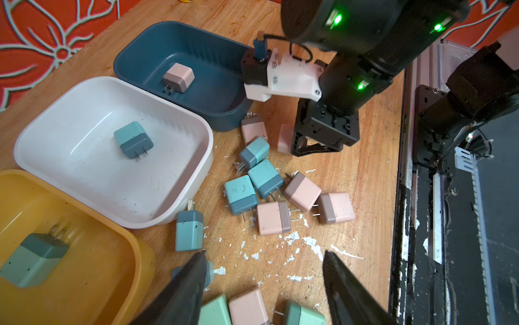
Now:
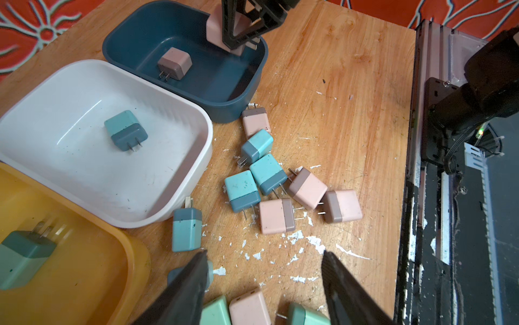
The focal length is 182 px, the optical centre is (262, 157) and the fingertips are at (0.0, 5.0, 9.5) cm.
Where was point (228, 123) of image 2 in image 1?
[227, 132]
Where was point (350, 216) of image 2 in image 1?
[343, 217]
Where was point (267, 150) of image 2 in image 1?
[264, 156]
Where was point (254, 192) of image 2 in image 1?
[252, 195]
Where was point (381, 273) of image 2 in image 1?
[375, 272]
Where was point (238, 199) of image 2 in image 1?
[237, 202]
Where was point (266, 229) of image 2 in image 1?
[263, 230]
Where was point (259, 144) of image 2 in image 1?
[256, 151]
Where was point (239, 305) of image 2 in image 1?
[238, 302]
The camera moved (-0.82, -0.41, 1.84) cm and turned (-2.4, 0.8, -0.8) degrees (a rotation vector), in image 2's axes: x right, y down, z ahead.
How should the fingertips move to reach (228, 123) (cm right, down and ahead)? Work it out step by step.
Same point in image 1: (227, 132)
Lens distortion: small
With the camera's turn undone = (227, 132) rotated by (2.4, -0.8, 0.8) degrees = (225, 124)
Shift in x = 225 - 228 = -3 px, too small to triangulate
Depth by eye ≈ 32.1 cm
Right of the camera ≈ -6.1 cm
Down from the camera ≈ -5.5 cm
From the fingertips = (right, down, depth) - fingertips = (-6.1, -5.5, 32.1) - (0.0, 5.0, 9.5) = (-6.1, -10.5, 22.6) cm
Between the fingers? no
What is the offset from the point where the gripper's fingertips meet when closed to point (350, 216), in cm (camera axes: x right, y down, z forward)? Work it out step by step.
Same point in image 1: (343, 217)
Lens distortion: small
With the camera's turn undone = (343, 217) rotated by (2.4, -0.8, 0.8) degrees = (338, 209)
Shift in x = 338 - 350 = -12 px
Pixels from centre = 338 - 262 = 76 px
Depth = (focal length * move right - pixels from centre * move ahead) / shift = (182 * (-0.82) - 76 * 1.84) / (-12) = (-149.24 - 139.84) / (-12) = -289.08 / (-12) = 24.1 cm
Right of the camera ≈ 11.7 cm
Down from the camera ≈ 7.3 cm
From the fingertips = (right, down, depth) - fingertips = (11.7, 7.3, 24.1) - (0.0, 5.0, 9.5) = (11.7, 2.3, 14.6) cm
Between the fingers? no
